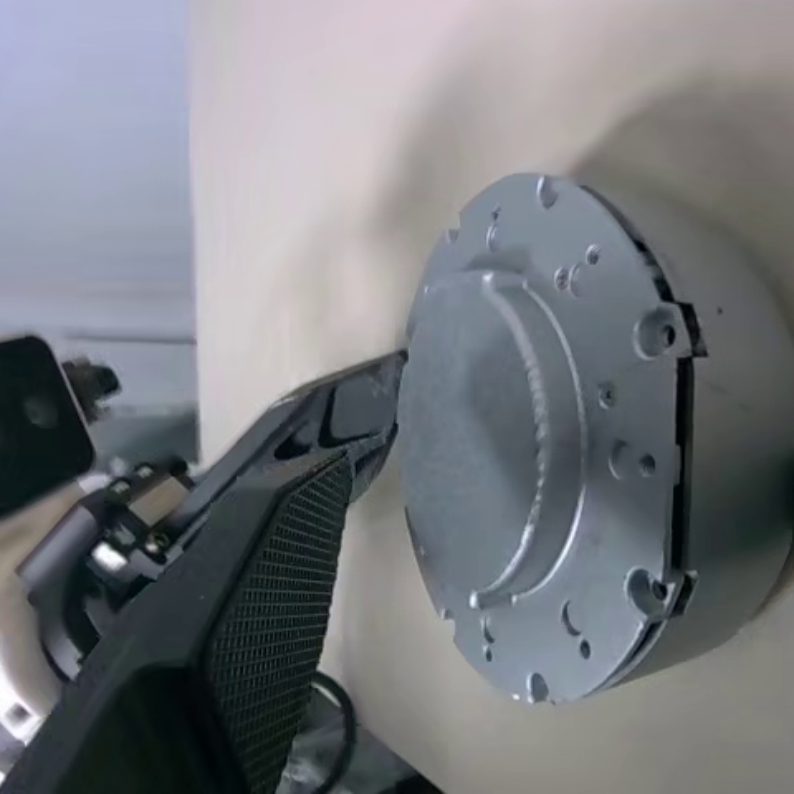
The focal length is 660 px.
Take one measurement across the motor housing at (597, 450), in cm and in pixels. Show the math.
Actual span ≈ 7.3 cm
Edge pixels: (586, 696), (610, 189)
Span in the image = √((610 − 586)² + (696 − 189)²) = 508 px
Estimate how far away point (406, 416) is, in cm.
14.6
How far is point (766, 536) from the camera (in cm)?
9.1
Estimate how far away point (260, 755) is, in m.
0.066
